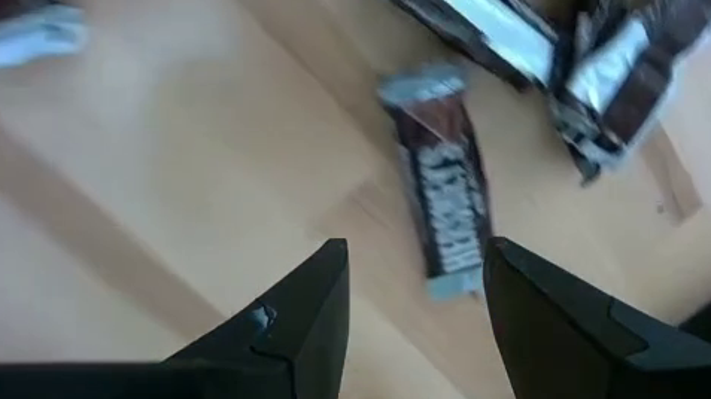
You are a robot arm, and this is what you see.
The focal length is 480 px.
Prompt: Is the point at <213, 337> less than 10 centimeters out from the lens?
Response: yes

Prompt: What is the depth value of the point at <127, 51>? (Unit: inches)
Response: ~6.0 inches

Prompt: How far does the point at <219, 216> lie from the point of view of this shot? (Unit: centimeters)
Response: ~17.5 centimeters

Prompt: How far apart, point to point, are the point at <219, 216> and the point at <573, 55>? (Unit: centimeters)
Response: ~13.2 centimeters

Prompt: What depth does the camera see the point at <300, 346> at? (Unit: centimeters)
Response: ~6.1 centimeters

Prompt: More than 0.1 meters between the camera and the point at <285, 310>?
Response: no

